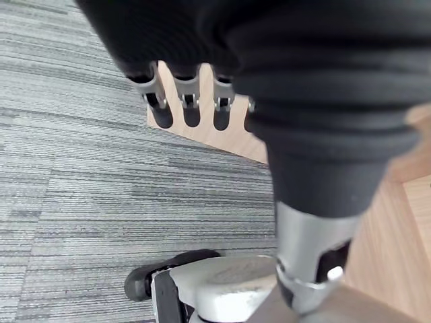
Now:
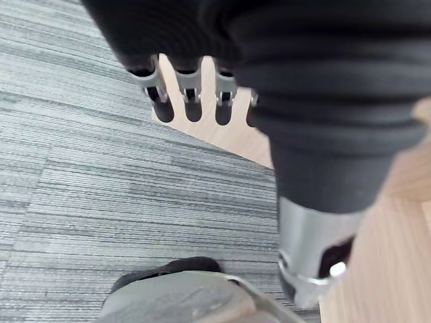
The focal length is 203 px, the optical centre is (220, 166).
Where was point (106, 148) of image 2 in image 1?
[106, 154]
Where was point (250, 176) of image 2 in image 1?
[243, 171]
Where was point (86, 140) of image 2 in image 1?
[87, 148]
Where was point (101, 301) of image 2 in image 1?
[117, 294]
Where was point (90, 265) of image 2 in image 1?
[103, 263]
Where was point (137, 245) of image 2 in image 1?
[145, 242]
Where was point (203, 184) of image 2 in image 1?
[200, 182]
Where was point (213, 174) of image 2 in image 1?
[208, 171]
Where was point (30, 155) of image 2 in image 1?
[35, 166]
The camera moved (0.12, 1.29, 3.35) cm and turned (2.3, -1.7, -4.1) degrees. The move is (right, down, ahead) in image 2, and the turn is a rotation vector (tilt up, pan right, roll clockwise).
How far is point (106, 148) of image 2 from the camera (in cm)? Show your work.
Same point in image 1: (106, 154)
Lens distortion: small
Corrected for the turn = (106, 154) rotated by (-2.3, 1.7, 4.1) degrees = (115, 155)
Disparity in x = 115 − 106 = 9 px, too small to triangulate
Depth ≈ 42.2 cm
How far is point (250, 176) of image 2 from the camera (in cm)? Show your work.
Same point in image 1: (243, 171)
Lens distortion: small
Corrected for the turn = (243, 171) rotated by (-2.3, 1.7, 4.1) degrees = (248, 181)
Disparity in y = 181 − 176 = 5 px, too small to triangulate
Depth ≈ 50.5 cm
